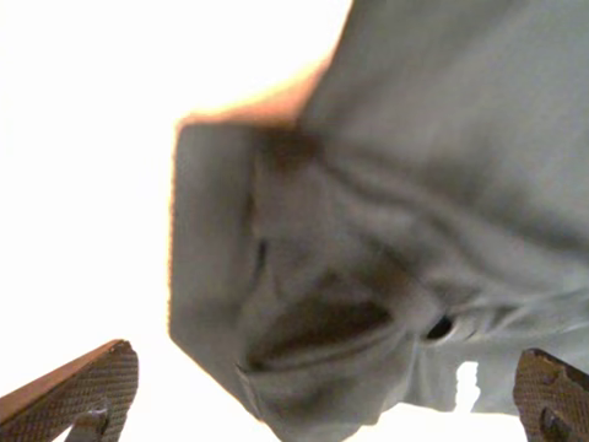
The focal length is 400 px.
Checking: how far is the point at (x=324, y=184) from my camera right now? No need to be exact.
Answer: Close to 215 mm.
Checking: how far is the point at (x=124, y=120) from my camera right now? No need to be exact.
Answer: Close to 222 mm.
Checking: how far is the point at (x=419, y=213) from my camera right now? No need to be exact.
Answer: Close to 212 mm.
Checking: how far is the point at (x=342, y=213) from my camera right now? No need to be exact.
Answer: Close to 219 mm.
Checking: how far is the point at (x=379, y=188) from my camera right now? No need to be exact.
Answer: Close to 211 mm.
